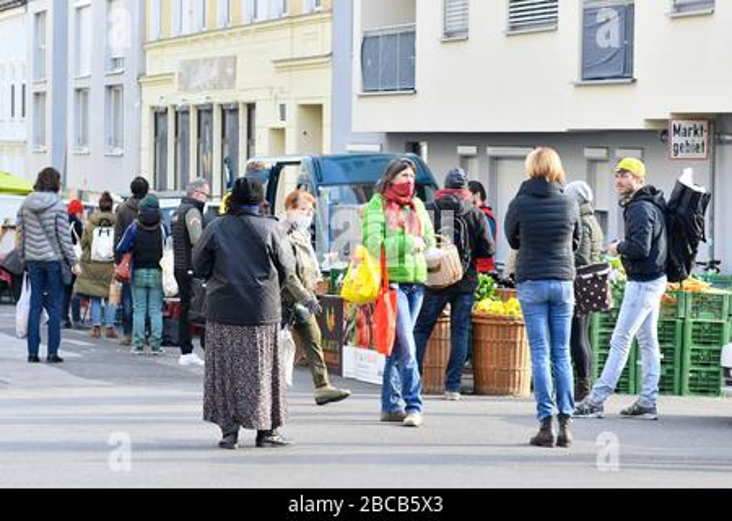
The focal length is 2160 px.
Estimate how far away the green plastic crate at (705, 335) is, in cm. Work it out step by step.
Edges: (684, 331), (727, 334)
Physical span ≈ 36.5 cm
Span in the image = √((727 - 684)² + (334 - 331)²) = 43 px
Distance from the camera = focal length · physical span / span in the image = 2160 · 36.5 / 43 = 1833.5 cm
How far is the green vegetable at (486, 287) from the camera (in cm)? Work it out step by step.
Edges: (481, 273), (481, 300)
Physical span ≈ 22.6 cm
Span in the image = 300 - 273 = 27 px
Distance from the camera = focal length · physical span / span in the image = 2160 · 22.6 / 27 = 1808.0 cm
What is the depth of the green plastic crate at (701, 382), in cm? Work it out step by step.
Edges: (681, 381), (721, 381)
Physical span ≈ 33.8 cm
Span in the image = 721 - 681 = 40 px
Distance from the camera = focal length · physical span / span in the image = 2160 · 33.8 / 40 = 1825.2 cm
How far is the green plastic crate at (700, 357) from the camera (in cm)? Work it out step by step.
Edges: (683, 358), (720, 358)
Physical span ≈ 31.1 cm
Span in the image = 720 - 683 = 37 px
Distance from the camera = focal length · physical span / span in the image = 2160 · 31.1 / 37 = 1815.6 cm
